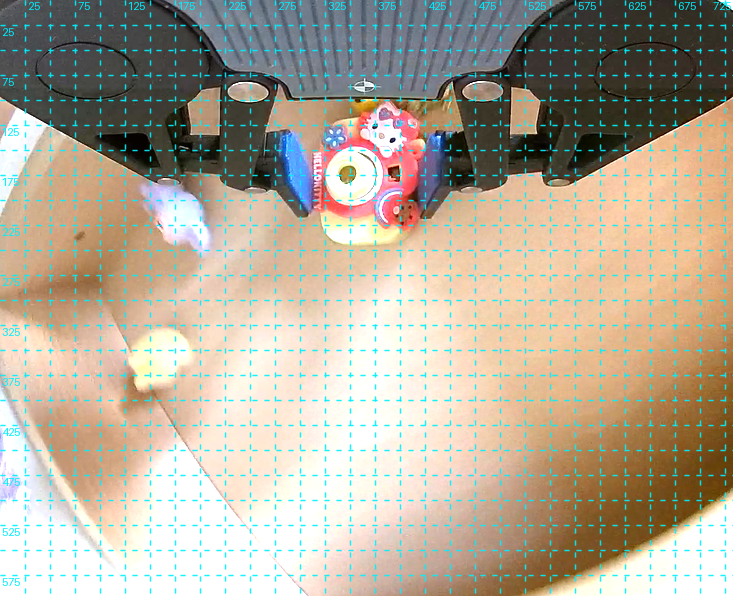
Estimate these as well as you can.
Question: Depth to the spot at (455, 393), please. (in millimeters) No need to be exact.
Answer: 177 millimeters.

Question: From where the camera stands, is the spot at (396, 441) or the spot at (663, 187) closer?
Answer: The spot at (663, 187).

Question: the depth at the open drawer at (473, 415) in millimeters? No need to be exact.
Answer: 175 millimeters.

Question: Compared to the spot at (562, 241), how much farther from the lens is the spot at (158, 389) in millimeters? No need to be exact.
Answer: 71 millimeters.

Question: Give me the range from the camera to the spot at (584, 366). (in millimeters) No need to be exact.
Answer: 158 millimeters.

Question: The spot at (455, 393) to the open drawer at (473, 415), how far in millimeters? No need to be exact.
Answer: 14 millimeters.

